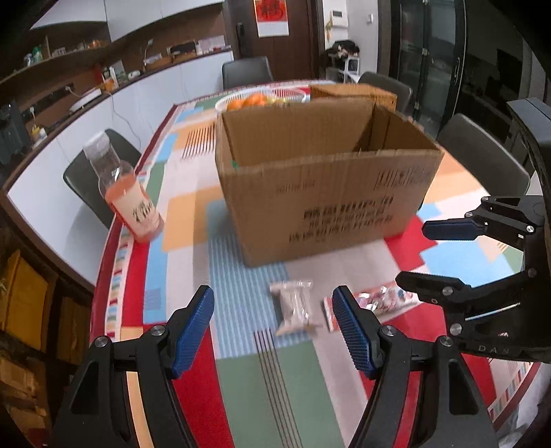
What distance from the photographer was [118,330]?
0.217m

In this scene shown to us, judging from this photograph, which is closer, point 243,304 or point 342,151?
point 243,304

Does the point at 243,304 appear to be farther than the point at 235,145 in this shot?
No

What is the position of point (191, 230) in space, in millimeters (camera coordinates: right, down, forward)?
(-129, -6, 321)

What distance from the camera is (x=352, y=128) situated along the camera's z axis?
27.7 cm

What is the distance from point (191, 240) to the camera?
30.9 cm

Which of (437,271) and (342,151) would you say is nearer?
(437,271)

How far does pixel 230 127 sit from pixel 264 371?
0.297m

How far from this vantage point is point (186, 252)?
29.6cm

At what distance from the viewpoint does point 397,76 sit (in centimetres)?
123.3

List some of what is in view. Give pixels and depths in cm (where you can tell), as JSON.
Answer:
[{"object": "crinkly clear snack packet", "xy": [295, 307]}, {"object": "brown cardboard box", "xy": [326, 186], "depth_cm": 17.3}]

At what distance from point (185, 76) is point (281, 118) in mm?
1791

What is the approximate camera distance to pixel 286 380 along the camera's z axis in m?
0.183

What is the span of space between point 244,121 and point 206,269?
0.204 m

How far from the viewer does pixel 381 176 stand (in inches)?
6.79

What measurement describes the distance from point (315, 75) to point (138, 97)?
187.6 centimetres

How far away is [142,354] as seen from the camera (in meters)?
0.061

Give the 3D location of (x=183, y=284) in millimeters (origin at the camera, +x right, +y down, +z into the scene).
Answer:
(-121, 68, 263)
